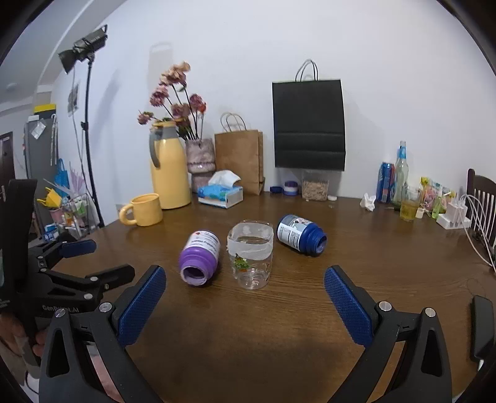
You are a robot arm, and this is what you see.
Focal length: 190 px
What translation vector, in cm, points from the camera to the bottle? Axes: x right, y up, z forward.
(-6.9, -7.1, 27.7)
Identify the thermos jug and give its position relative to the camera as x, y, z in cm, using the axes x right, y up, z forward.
(-25.7, 14.8, 59.4)
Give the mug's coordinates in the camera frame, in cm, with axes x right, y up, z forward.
(-29.7, 0.0, 49.5)
